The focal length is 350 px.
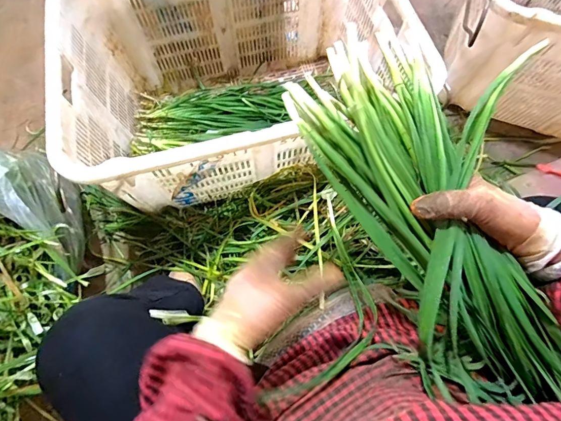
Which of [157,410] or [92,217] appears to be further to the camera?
[92,217]

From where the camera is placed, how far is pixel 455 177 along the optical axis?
0.33 meters

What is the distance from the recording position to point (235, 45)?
0.94m

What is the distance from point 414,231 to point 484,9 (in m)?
0.63

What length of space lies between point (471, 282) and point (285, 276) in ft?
1.23

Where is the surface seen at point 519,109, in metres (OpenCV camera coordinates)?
(0.663, -0.283, 0.962)

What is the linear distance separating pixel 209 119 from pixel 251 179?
0.26m

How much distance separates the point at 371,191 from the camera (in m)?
0.34

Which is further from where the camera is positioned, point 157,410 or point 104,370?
point 104,370

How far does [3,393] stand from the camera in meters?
0.55

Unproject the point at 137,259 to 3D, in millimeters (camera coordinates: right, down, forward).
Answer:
(-332, 111, 815)

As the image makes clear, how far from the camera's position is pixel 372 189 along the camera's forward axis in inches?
13.36

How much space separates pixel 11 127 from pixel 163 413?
1064 millimetres

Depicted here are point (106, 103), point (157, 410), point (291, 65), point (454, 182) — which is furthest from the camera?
point (291, 65)

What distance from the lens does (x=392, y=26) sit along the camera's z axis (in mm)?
711

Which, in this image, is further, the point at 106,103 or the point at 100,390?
the point at 106,103

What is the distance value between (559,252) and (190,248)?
0.64 metres

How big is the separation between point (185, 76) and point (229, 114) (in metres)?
0.20

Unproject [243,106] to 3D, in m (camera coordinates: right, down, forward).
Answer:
(-0.103, -0.287, 0.931)

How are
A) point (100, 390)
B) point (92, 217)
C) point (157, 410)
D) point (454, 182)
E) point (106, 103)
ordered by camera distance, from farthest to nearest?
point (92, 217) > point (106, 103) > point (100, 390) > point (454, 182) > point (157, 410)

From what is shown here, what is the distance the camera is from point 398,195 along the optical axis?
332mm

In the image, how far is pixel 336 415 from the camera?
357 mm

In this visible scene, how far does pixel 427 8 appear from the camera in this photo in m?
1.22
